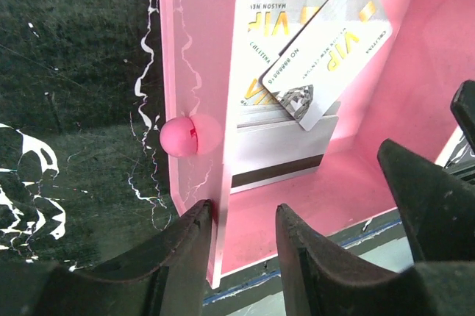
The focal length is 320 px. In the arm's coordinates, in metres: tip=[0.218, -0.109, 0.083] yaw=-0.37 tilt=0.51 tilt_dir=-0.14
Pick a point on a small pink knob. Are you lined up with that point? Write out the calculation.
Small pink knob: at (178, 133)
Where the gripper would land: (189, 129)
Gap right in the image ≈ -0.018 m
Gap up in the image ≈ 0.032 m
Image right, in the arm's axes = (cos(yaw), sin(yaw)) = (cos(-0.37), sin(-0.37)) = (0.932, -0.362)
Image up, in the arm's axes = (-sin(yaw), cos(yaw)) = (0.362, 0.932)
Move = gap right · image right + gap up · image up = -0.018 · (0.932, -0.362) + 0.032 · (0.362, 0.932) = (-0.005, 0.036) m
New position = tip + move = (0.218, -0.109) + (-0.005, 0.036) = (0.213, -0.073) m
Length of the move = √((-0.005)² + 0.036²) = 0.036 m
Lined up (within 0.02 m)? 0.036 ≥ 0.02, so no
